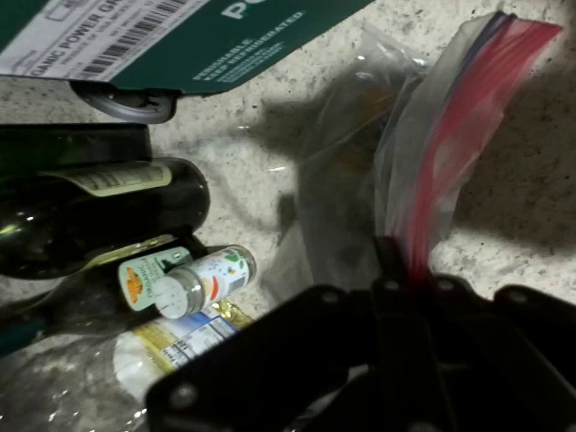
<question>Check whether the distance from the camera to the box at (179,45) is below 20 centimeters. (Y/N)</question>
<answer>N.</answer>
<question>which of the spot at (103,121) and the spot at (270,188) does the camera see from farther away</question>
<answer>spot at (103,121)</answer>
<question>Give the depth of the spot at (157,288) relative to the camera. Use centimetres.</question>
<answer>39.7</answer>
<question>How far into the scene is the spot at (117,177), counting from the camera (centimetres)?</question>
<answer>38.3</answer>
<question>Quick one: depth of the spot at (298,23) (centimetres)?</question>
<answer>33.4</answer>
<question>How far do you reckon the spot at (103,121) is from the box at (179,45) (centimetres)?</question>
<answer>26.0</answer>
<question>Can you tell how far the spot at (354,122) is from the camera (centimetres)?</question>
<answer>37.0</answer>
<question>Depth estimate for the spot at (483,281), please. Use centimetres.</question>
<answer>34.0</answer>
